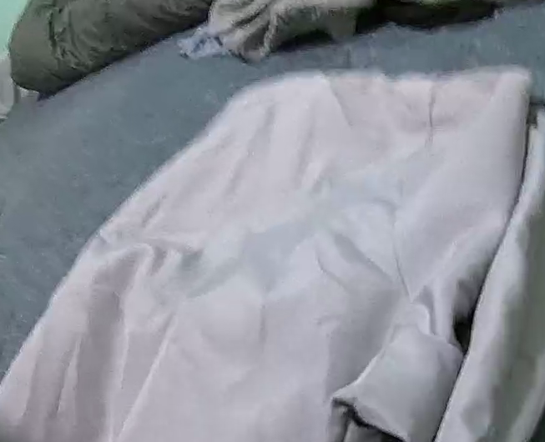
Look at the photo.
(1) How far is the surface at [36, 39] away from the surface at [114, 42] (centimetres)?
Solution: The distance is about 25.8 cm.
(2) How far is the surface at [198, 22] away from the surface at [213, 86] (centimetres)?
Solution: The distance is about 35.9 cm.
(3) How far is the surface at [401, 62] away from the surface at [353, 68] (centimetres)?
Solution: The distance is about 5.4 cm.
